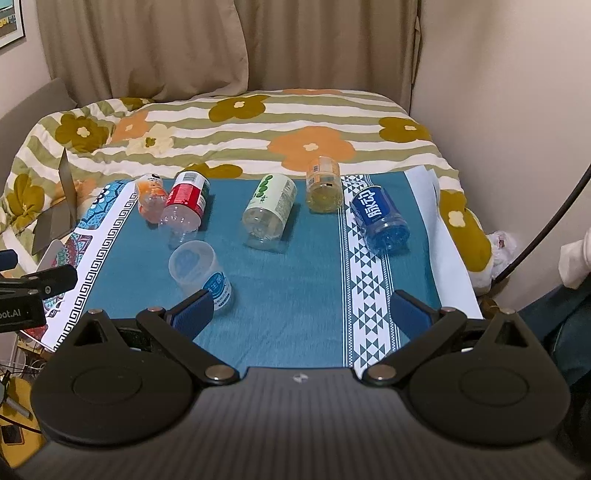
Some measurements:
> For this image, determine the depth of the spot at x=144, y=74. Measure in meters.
The spot at x=144, y=74 sits about 1.27 meters away.
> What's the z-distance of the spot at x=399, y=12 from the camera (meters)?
It's 1.02 meters away.
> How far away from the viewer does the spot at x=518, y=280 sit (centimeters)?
The spot at x=518, y=280 sits about 64 centimeters away.
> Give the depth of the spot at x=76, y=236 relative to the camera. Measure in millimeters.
Somewhere near 422 millimeters.
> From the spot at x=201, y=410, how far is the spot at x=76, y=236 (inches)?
Around 23 inches.
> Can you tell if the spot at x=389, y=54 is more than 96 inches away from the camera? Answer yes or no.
no
